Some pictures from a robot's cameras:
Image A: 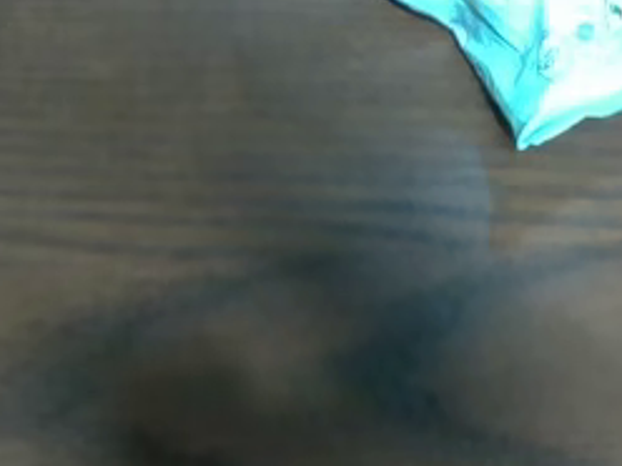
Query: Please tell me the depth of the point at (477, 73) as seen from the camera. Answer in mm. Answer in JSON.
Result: {"estimate_mm": 259}
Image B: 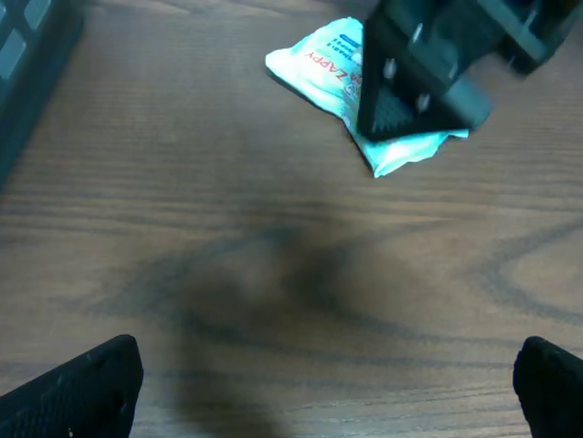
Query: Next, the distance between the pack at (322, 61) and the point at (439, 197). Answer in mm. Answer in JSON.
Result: {"estimate_mm": 117}
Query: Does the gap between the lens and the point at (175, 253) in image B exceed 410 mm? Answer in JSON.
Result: {"estimate": false}
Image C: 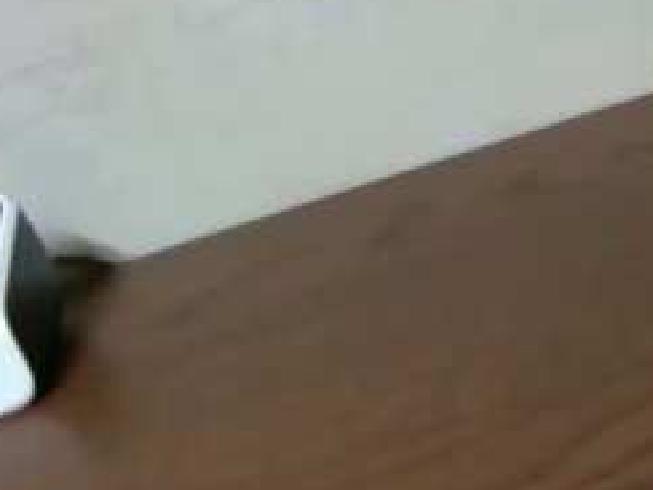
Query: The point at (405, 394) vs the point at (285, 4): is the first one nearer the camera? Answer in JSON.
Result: {"estimate": true}
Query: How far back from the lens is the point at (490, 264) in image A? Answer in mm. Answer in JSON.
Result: {"estimate_mm": 234}
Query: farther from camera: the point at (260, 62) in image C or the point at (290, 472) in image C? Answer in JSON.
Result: {"estimate": "point at (260, 62) in image C"}
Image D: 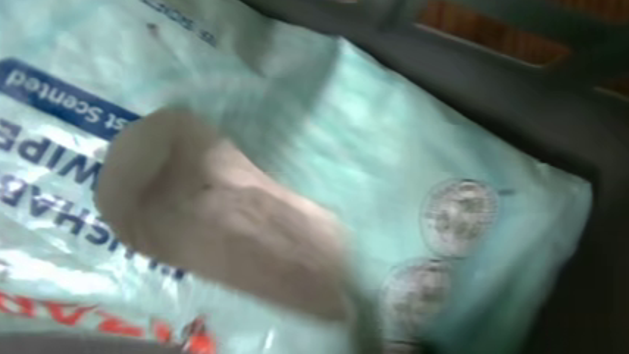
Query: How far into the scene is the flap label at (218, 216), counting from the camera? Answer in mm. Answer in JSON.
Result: {"estimate_mm": 89}
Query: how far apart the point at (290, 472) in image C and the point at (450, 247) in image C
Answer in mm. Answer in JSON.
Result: {"estimate_mm": 175}
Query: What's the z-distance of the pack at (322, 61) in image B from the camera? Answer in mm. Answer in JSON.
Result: {"estimate_mm": 255}
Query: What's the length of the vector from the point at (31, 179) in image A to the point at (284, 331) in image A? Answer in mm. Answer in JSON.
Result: {"estimate_mm": 84}
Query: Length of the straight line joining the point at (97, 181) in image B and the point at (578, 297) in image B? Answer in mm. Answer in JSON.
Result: {"estimate_mm": 298}
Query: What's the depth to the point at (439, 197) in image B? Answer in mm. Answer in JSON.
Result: {"estimate_mm": 249}
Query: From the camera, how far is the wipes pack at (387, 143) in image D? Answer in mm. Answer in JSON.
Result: {"estimate_mm": 90}
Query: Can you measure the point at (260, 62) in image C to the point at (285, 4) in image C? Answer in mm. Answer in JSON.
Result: {"estimate_mm": 41}
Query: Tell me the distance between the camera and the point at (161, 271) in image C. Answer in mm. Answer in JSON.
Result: {"estimate_mm": 611}
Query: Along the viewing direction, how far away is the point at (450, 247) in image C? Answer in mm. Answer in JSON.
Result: {"estimate_mm": 499}
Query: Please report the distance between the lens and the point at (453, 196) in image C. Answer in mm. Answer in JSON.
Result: {"estimate_mm": 553}
